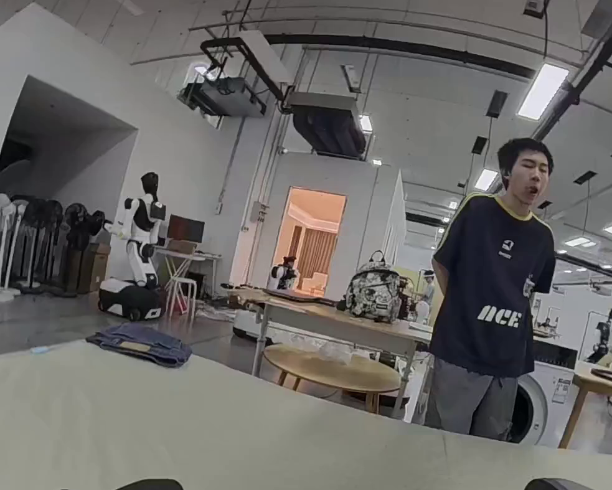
**Question:** Between the point at x=208, y=160 and the point at x=156, y=288, which is at greater depth?
**Answer:** It would be the point at x=208, y=160.

**Question:** For this image, determine the depth of the point at x=317, y=221.
**Answer:** Around 6.81 m.

**Question:** Estimate the camera's range to the point at x=252, y=57.
**Answer:** 4.44 m or so.

**Question:** How much more remote from the camera is the point at x=179, y=405 than the point at x=428, y=474?
**Answer:** Approximately 0.09 m.

**Question:** What's the distance to the point at x=199, y=449 from the camera position?
**Answer:** Maybe 0.50 m.

**Question:** Any idea how far the point at x=156, y=288 is from the point at x=317, y=221?
**Answer:** Roughly 3.80 m.

